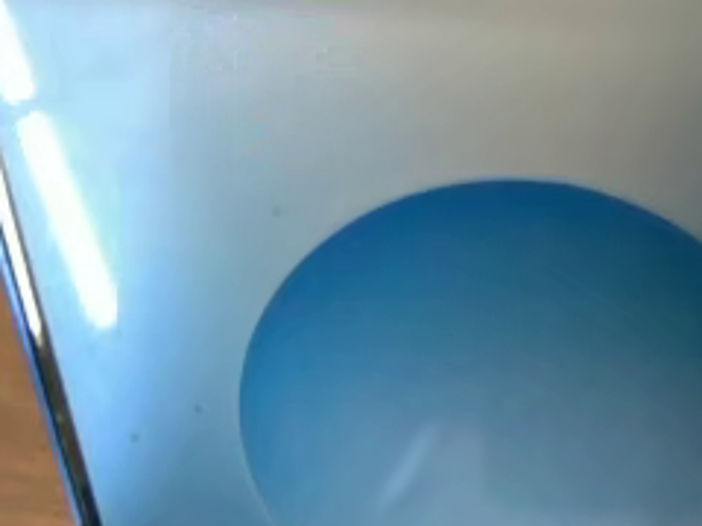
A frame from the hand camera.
Question: How far is point (x=527, y=352) from where the picture was taken?
Answer: roughly 0.070m

Question: Estimate the distance between the camera and point (x=609, y=378).
Answer: roughly 0.070m

Question: How far is point (x=176, y=407) from where the picture was taken?
Answer: roughly 0.077m

Question: Estimate the distance that separates point (x=527, y=352) and point (x=176, y=407).
Answer: roughly 0.028m

Question: So how far away from us is point (x=650, y=416) in this picture?
Answer: roughly 0.070m

